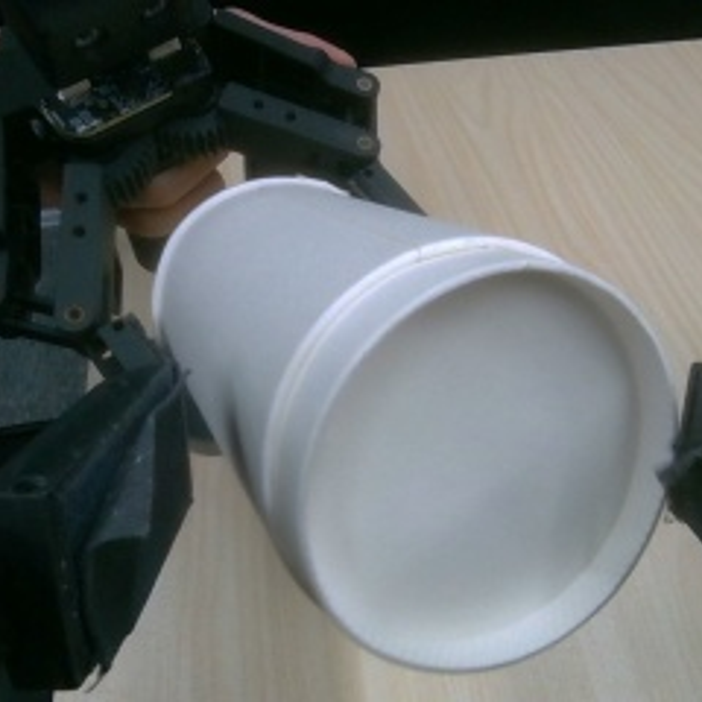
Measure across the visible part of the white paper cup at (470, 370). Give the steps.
Actual size ≈ 5.1 cm
Opposite edges: (253, 494), (612, 290)
Apparent size = √((612 - 253)² + (494 - 290)²) = 413 px
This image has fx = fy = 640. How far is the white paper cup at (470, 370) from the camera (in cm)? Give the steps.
Distance = focal length · actual size / apparent size = 640 · 5.1 / 413 = 7.9 cm
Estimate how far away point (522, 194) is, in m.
0.366
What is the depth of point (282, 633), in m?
0.235
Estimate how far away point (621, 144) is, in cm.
39.1
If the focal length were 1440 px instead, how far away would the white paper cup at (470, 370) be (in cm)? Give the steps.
Distance = focal length · actual size / apparent size = 1440 · 5.1 / 413 = 17.8 cm
